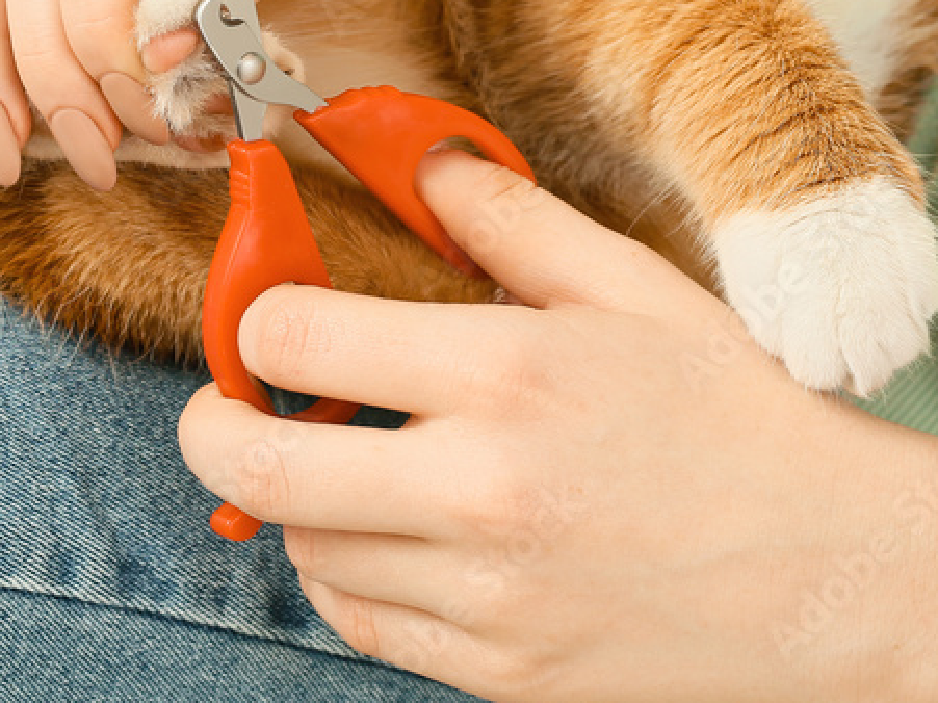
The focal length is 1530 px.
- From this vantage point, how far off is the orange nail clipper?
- It's roughly 0.298 m from the lens.
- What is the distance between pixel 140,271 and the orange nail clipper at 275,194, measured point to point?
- I get 0.076 m.
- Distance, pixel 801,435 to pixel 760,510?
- ~0.019 m
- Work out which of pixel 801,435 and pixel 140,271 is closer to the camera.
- pixel 801,435
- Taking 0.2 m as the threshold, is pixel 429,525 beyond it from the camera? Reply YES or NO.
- YES
